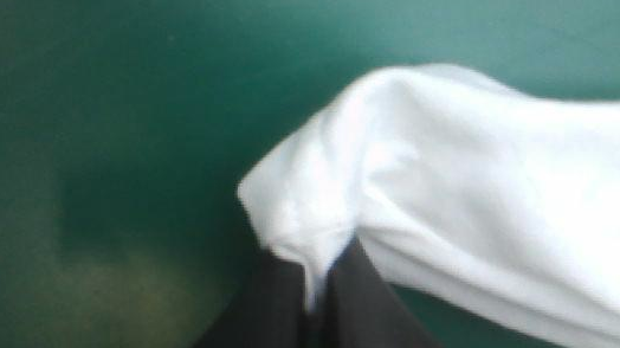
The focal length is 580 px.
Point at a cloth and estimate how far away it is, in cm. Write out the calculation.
Location: (543, 213)
Edge pixels: (464, 306), (497, 82)
Apparent size = √((497 − 464)² + (306 − 82)²) = 226 px
Physical size ≈ 4.7 cm
Distance from the camera = focal length × physical size / apparent size = 580 × 4.7 / 226 = 12.1 cm
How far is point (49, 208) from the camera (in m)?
0.12
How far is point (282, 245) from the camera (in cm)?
10.4
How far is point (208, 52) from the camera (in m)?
0.12
